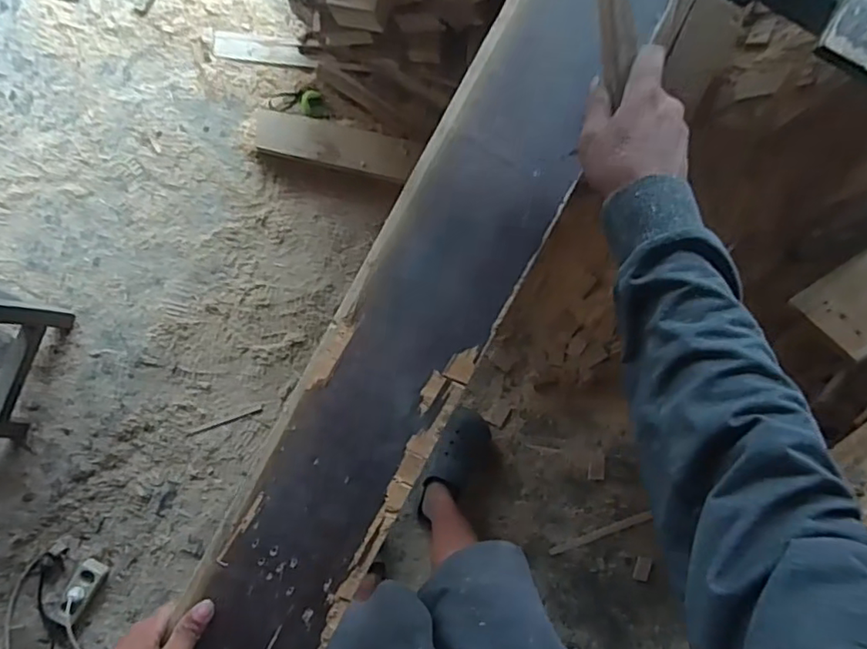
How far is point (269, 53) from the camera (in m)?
1.378
